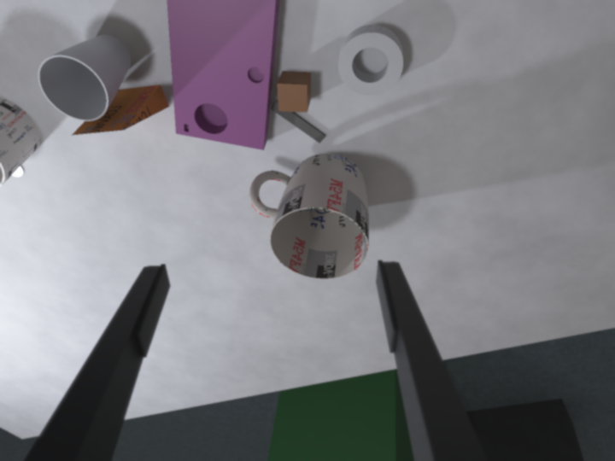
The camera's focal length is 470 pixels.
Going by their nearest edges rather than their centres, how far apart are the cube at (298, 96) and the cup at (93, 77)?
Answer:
0.143 m.
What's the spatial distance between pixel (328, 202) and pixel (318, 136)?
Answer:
0.092 m.
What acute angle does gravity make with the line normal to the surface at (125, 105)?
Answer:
90°.
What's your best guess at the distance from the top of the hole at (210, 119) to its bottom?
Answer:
0.017 m.
